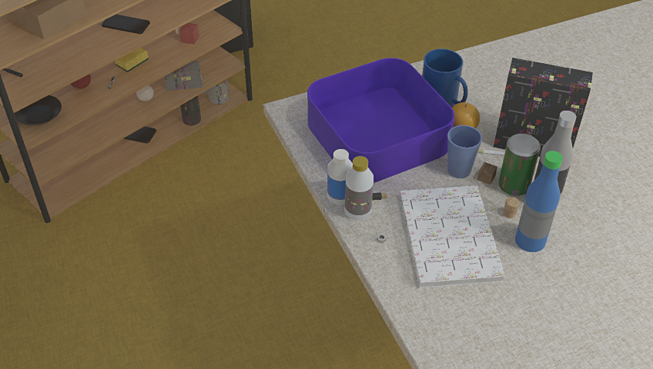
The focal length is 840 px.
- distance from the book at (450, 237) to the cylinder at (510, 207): 0.5 feet.
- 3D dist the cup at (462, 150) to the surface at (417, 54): 5.5 feet.
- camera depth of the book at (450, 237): 5.4 feet.
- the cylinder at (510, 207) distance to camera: 5.5 feet.
